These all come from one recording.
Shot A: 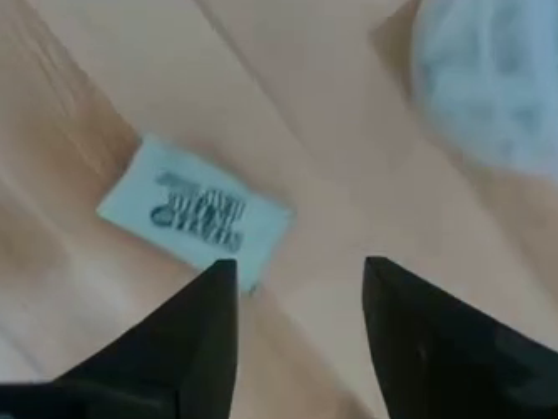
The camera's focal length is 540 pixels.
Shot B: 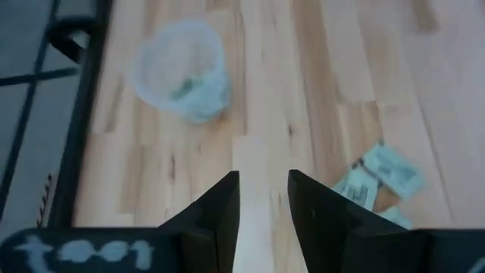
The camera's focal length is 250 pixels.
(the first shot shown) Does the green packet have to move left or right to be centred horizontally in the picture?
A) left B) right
B) right
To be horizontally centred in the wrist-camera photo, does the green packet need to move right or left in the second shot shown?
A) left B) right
A) left
